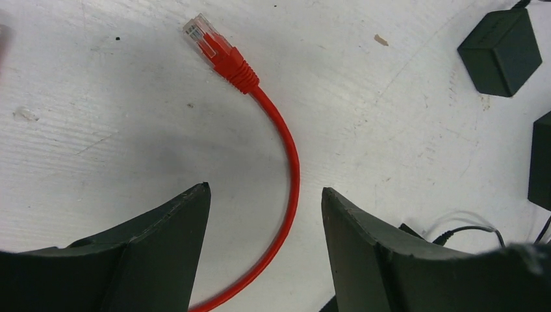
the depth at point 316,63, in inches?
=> 6.5 inches.
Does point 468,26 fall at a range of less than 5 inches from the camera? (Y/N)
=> N.
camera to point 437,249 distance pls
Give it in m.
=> 0.070 metres.
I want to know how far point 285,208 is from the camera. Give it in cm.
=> 19.6 centimetres.
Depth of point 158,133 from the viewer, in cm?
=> 14.8 centimetres.
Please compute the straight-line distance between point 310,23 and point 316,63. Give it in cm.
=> 2.2 centimetres.
